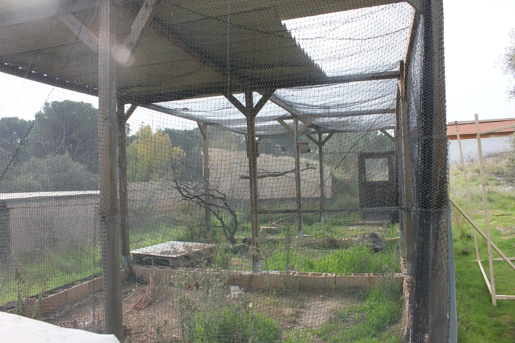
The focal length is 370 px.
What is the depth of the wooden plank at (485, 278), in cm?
404.3
